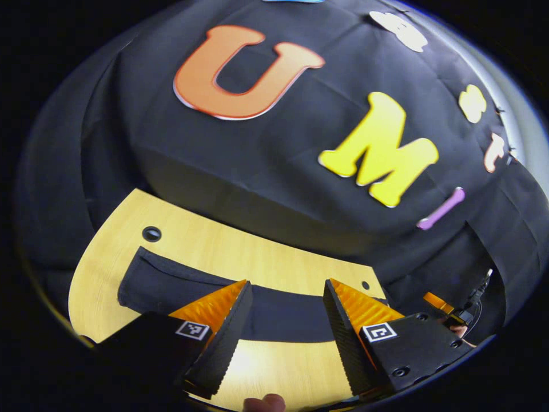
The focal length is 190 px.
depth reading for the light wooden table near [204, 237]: 50.7 cm
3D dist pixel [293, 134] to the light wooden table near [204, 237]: 40.5 cm
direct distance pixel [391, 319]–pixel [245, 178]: 45.9 cm
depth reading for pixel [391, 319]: 6.5 cm
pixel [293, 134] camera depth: 41.2 cm
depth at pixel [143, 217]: 43.4 cm
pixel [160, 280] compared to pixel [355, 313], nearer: pixel [355, 313]
